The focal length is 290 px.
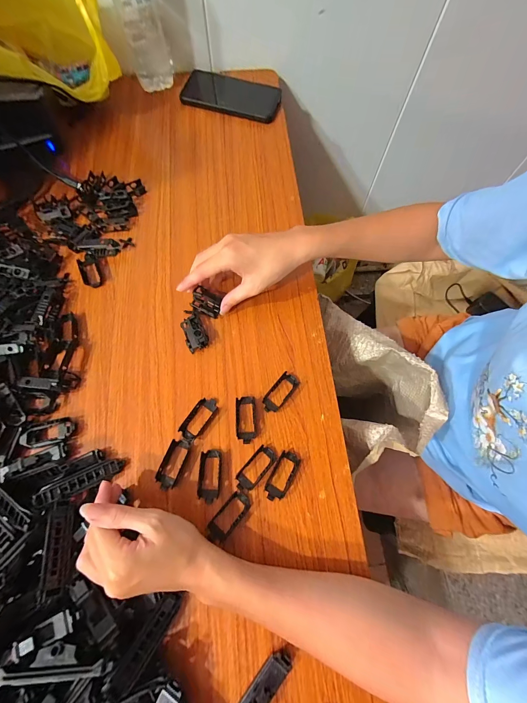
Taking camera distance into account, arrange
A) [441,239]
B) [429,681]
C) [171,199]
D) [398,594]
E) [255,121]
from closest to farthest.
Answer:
1. [429,681]
2. [398,594]
3. [441,239]
4. [171,199]
5. [255,121]

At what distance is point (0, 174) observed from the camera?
42.6 cm

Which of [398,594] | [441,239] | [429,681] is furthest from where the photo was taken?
[441,239]

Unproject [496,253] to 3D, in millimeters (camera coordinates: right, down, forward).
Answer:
(227, -96, 280)

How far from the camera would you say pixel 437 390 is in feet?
1.179

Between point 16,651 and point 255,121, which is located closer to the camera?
point 16,651

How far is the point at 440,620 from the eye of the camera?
0.762ft

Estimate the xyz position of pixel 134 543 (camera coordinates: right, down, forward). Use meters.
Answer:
(-0.104, 0.155, 0.232)

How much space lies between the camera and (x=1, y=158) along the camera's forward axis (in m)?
0.425

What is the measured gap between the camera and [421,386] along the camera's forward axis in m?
0.410

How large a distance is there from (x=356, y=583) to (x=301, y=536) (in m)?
0.060

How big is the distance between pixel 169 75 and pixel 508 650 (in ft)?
2.808

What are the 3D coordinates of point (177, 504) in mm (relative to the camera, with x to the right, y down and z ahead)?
(-88, 156, 294)

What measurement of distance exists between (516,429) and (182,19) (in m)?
0.774

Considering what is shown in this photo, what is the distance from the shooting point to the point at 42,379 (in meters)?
0.315

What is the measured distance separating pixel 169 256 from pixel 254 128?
296 millimetres

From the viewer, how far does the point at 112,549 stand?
8.91 inches

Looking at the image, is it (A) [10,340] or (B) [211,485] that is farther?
(A) [10,340]

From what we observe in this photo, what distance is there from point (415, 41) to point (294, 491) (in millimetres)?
585

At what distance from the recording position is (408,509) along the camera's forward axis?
45.7 cm

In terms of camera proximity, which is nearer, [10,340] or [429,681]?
[429,681]

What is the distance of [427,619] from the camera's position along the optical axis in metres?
0.232

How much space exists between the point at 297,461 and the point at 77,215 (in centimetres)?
45.2
